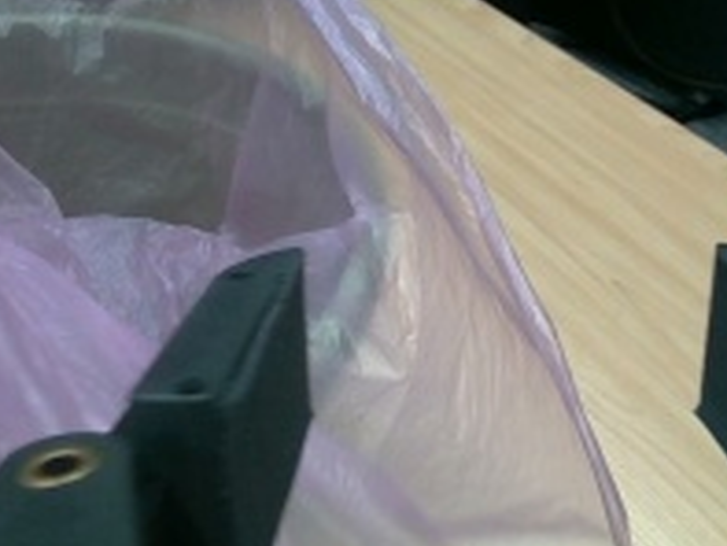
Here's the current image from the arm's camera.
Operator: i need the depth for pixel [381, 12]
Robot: Looks like 75.1 cm.
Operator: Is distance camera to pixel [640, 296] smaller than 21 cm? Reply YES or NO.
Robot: NO.
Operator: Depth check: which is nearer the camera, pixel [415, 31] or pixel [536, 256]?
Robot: That would be pixel [536, 256].
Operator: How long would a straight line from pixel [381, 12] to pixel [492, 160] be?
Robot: About 25.0 cm, straight-line.
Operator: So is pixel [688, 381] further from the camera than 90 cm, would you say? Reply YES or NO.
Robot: NO.
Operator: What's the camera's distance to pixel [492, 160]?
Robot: It's about 57.8 cm away.
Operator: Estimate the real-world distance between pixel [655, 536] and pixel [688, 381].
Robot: About 10.1 cm apart.
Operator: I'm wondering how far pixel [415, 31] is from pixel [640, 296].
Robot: Straight line: 36.2 cm.
